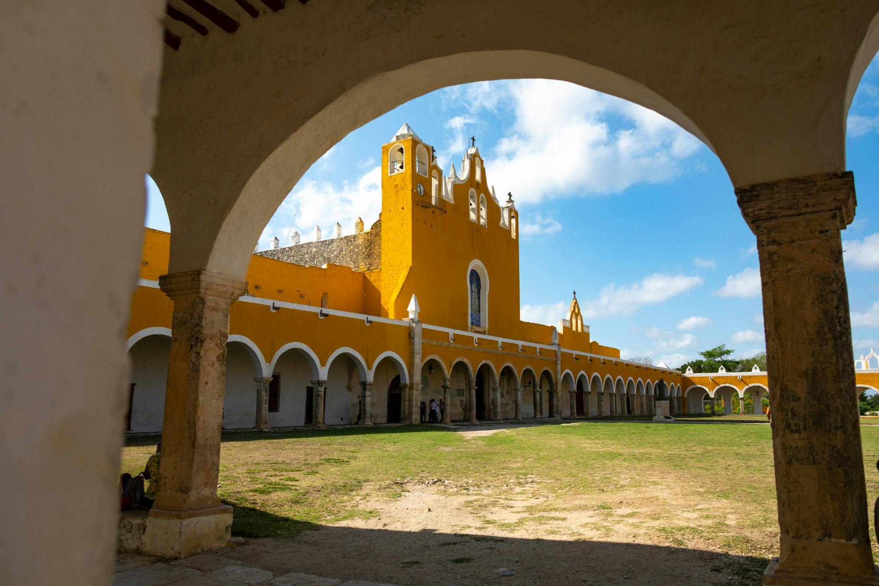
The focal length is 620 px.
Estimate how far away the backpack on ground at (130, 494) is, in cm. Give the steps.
Edge pixels: (128, 472), (129, 510)
Physical size ≈ 28.4 cm
Size in pixels = √((129 - 128)² + (510 - 472)²) = 38 px
Depth = focal length × physical size / size in pixels = 620 × 28.4 / 38 = 463.4 cm
